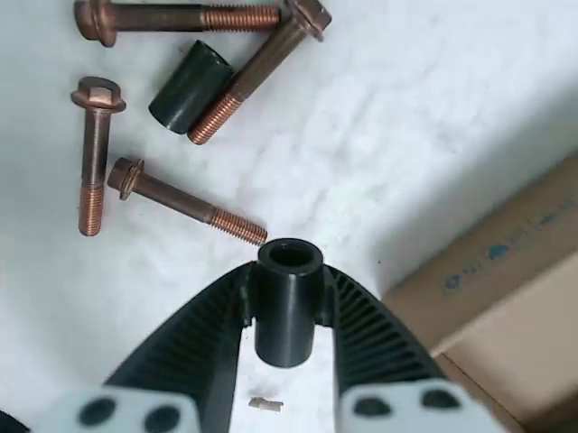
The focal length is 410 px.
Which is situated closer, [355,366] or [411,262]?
[355,366]

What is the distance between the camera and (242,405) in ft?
0.795

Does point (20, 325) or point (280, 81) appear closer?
point (280, 81)

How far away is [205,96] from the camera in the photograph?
15.4cm

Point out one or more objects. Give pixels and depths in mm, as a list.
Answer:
- bolt [262, 68]: 152 mm
- black sleeve [289, 311]: 122 mm
- cardboard box [504, 295]: 155 mm

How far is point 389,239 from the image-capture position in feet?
0.641

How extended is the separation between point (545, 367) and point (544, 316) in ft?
0.119

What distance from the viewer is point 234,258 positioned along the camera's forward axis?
20.1cm

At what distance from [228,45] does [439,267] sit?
134 millimetres

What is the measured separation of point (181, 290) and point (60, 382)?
0.330ft

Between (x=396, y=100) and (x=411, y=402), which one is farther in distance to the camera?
(x=396, y=100)

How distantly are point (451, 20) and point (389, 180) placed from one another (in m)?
0.067

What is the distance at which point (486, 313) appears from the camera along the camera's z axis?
15.5 cm

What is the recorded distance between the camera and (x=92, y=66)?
0.539ft

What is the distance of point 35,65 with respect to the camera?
0.541 ft

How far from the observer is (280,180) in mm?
183

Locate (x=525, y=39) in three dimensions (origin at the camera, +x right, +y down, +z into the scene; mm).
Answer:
(87, -68, 156)

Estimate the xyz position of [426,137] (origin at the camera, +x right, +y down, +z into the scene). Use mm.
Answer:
(55, -34, 174)
